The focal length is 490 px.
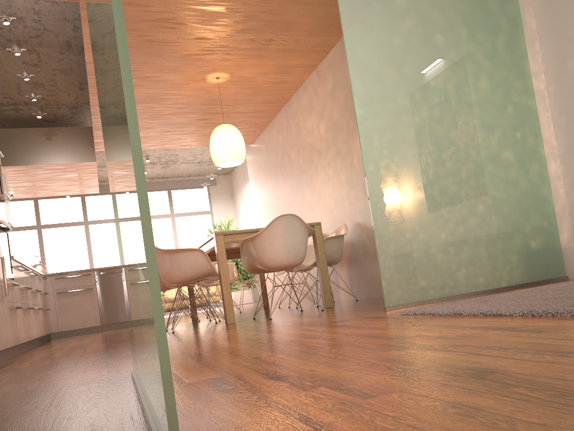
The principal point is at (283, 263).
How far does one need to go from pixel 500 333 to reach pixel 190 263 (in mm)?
3136

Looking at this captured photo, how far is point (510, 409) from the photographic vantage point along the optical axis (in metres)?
0.80

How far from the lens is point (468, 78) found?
141 inches

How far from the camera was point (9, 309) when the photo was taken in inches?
163

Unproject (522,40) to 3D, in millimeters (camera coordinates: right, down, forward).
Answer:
(1837, -1712, 3795)

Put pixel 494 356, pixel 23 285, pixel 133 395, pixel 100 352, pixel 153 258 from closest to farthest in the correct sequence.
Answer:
pixel 153 258 → pixel 494 356 → pixel 133 395 → pixel 100 352 → pixel 23 285

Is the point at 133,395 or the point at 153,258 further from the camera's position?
the point at 133,395

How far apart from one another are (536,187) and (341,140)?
2382mm

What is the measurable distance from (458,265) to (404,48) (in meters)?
1.55

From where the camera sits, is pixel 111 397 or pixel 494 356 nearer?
pixel 494 356

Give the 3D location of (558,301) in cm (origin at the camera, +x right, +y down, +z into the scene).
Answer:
(119, 16, 214)

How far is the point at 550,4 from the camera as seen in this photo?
3772mm

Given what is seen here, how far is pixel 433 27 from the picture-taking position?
353 cm

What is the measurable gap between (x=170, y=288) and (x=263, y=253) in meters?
1.93

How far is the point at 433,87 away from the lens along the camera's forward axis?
11.4 ft

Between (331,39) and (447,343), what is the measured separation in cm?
456

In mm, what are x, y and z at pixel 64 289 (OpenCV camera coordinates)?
(-3011, 360, 6795)

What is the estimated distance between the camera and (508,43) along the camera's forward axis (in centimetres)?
375

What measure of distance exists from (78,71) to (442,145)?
200 inches

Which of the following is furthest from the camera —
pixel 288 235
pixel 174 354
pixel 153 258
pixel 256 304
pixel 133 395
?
pixel 256 304

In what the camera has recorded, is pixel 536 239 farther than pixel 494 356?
Yes

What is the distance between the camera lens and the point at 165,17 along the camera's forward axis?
4430mm

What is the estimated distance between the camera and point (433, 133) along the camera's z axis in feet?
11.3
